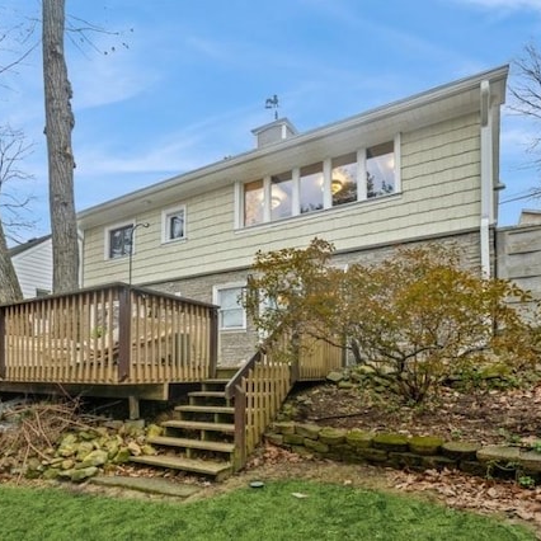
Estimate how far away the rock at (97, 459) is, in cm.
547.5
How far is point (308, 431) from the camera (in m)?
5.324
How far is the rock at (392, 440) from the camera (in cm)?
468.9
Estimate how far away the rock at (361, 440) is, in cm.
489.5
